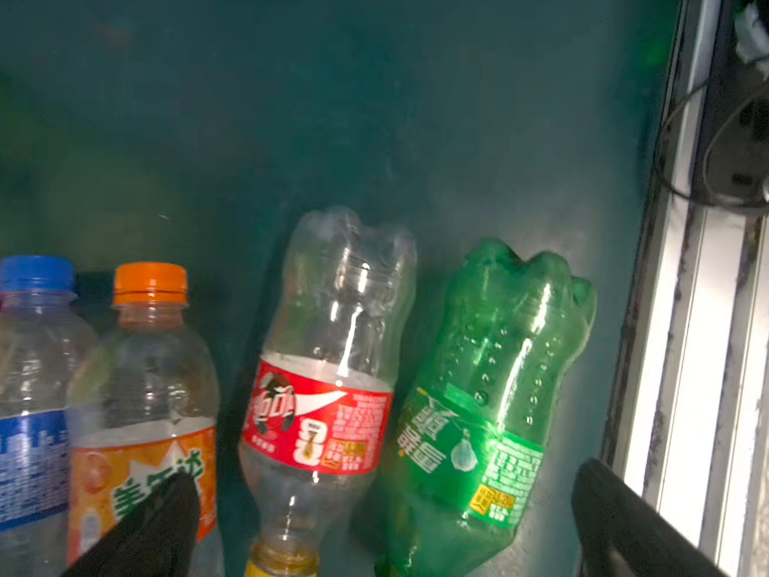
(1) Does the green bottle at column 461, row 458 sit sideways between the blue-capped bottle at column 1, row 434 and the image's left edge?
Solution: no
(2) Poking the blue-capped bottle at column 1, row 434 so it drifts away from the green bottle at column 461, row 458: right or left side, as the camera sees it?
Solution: right
